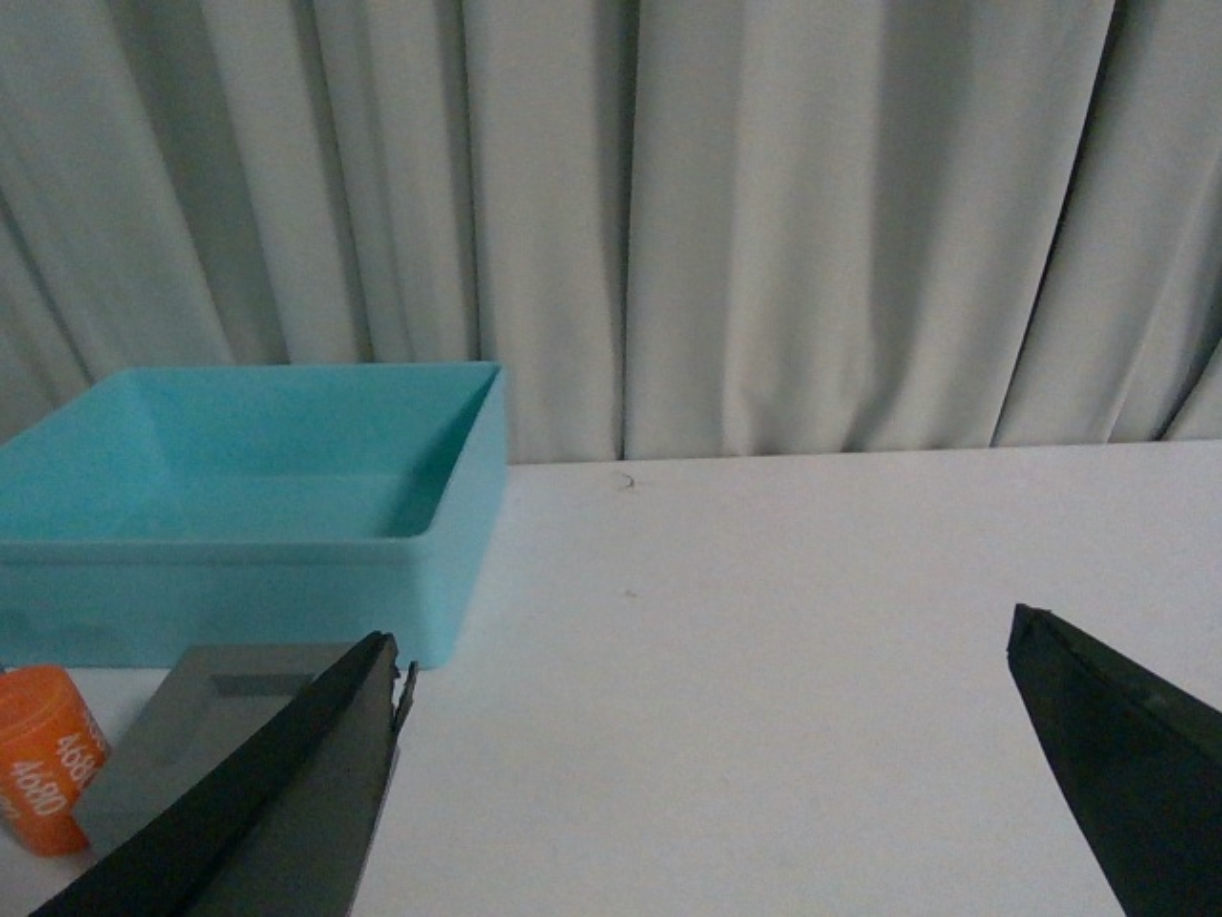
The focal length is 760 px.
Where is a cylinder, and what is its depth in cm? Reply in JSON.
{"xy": [42, 755], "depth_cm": 33.0}
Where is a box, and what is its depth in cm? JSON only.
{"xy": [251, 518], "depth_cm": 59.4}
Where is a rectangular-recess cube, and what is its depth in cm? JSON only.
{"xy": [201, 717], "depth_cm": 33.8}
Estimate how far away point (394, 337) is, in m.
0.590
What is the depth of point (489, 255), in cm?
54.8
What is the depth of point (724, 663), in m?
0.452
